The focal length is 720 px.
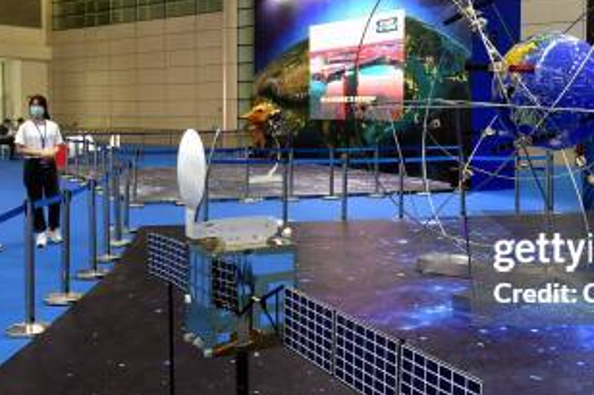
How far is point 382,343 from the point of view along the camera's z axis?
2.19m

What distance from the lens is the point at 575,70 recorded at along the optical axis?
15.4ft

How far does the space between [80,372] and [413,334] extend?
7.36 feet

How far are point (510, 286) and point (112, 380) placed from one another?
119 inches

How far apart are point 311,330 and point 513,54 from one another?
3.27m

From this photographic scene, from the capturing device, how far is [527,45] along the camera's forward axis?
4.97 metres

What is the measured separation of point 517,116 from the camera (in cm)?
510

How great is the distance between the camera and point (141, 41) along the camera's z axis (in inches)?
1183

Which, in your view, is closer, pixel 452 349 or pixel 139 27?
pixel 452 349

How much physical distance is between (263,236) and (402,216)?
7.53 m

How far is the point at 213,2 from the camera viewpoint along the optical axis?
87.6 feet

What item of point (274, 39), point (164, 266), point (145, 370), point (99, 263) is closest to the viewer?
point (164, 266)

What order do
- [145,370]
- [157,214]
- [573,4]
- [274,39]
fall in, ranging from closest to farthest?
1. [145,370]
2. [157,214]
3. [573,4]
4. [274,39]

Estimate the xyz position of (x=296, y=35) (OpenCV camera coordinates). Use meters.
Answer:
(-0.02, -4.88, 21.53)

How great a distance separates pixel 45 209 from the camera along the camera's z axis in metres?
9.84

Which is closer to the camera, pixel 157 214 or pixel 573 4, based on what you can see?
pixel 157 214

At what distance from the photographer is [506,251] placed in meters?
5.47

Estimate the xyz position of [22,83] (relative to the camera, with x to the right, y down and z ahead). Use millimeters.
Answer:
(-12336, -5202, 33679)

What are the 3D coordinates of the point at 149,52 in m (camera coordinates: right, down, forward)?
(-5.97, -5.92, 29.78)

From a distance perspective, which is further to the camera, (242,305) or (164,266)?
(164,266)

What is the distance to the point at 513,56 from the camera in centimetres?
503

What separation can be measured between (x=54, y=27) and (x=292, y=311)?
34.8m

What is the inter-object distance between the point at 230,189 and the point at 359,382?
12405 mm
